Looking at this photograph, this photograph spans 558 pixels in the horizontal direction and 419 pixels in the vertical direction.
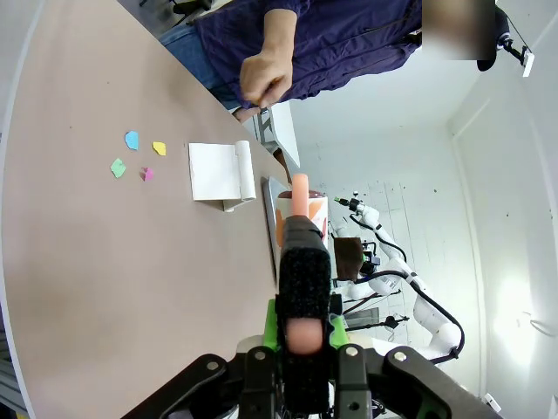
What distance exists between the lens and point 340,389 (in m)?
0.081

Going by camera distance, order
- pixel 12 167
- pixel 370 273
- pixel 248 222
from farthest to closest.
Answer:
pixel 370 273 → pixel 248 222 → pixel 12 167

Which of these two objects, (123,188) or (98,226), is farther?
(123,188)

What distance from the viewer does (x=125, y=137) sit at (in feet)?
1.164

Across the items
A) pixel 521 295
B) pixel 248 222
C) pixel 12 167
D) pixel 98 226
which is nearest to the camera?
pixel 12 167

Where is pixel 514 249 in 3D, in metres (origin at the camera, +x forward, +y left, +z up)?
(2.650, -2.454, -0.367)

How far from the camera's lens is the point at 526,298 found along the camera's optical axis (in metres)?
2.447

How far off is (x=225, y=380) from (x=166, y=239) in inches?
13.80

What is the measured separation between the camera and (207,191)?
1.690 ft

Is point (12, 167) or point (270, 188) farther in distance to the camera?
point (270, 188)

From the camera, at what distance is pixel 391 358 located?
0.302ft

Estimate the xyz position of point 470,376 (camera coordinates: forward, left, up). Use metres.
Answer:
(3.220, -2.492, -2.120)

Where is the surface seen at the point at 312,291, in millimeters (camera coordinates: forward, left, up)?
(109, -12, -27)

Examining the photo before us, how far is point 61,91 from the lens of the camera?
0.254 m

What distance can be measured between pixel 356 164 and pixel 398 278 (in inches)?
107.28

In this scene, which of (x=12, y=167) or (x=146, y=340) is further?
(x=146, y=340)

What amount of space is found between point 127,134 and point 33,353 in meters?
0.277

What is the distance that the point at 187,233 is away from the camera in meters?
0.471

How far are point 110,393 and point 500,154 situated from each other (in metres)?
3.607

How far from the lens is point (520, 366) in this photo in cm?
242.8

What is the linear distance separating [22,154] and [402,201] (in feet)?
12.613

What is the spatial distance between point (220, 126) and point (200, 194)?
0.216m

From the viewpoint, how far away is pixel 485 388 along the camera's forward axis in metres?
3.125
